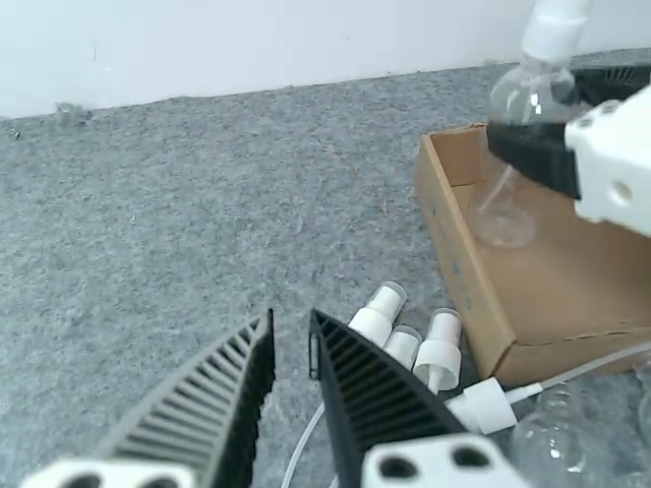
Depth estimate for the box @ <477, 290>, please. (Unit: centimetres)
26.0 centimetres
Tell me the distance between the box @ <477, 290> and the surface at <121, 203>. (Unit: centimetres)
30.3 centimetres
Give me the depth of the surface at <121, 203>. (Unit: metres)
0.398 metres
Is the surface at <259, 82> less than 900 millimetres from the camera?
Yes
